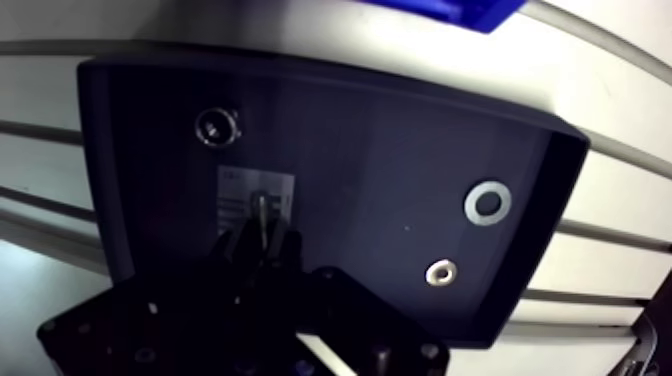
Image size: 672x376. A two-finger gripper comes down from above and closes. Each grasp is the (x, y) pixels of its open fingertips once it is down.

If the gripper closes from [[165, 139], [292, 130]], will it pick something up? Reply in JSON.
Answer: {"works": true}

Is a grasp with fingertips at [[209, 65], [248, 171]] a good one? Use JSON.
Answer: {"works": false, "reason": "blocked"}

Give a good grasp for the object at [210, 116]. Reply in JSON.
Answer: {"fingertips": [[183, 131], [267, 112]]}

